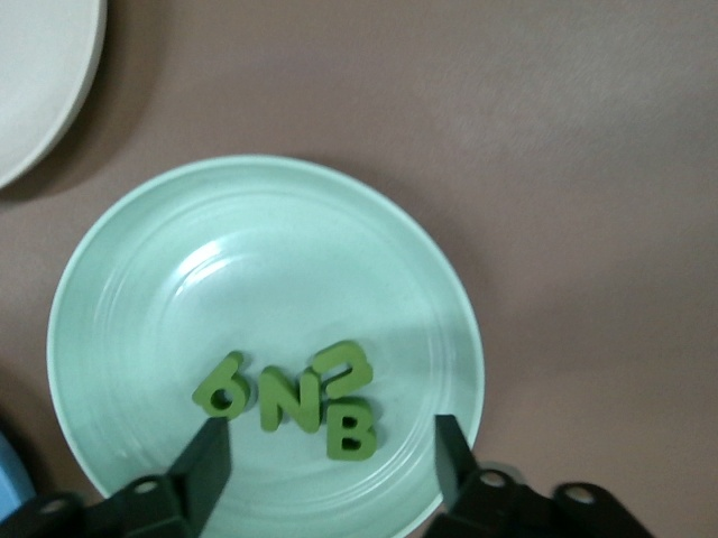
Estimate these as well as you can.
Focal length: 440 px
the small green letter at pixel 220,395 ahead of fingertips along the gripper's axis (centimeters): 5.5
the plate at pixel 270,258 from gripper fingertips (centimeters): 8.6
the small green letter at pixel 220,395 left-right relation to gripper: left
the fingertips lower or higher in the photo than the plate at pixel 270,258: lower
